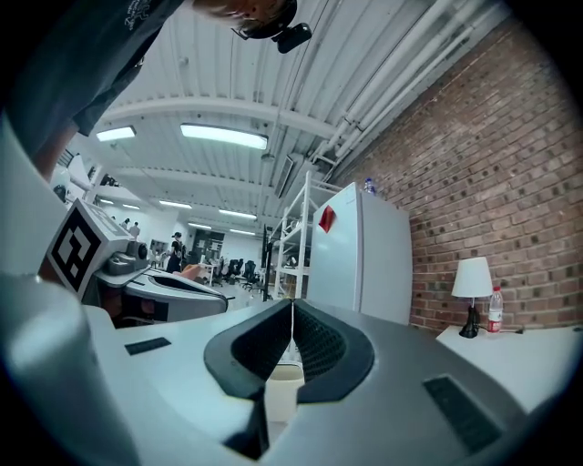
Q: The spot at (270,233) or the spot at (219,197): which one is nearer the camera?
A: That's the spot at (270,233).
Q: Has the spot at (240,197) got more than 7.3 feet of space between it and the camera?
A: Yes.
Q: How far apart are the spot at (219,197) and the spot at (297,238) in real space, point to point?
A: Roughly 10.4 feet.
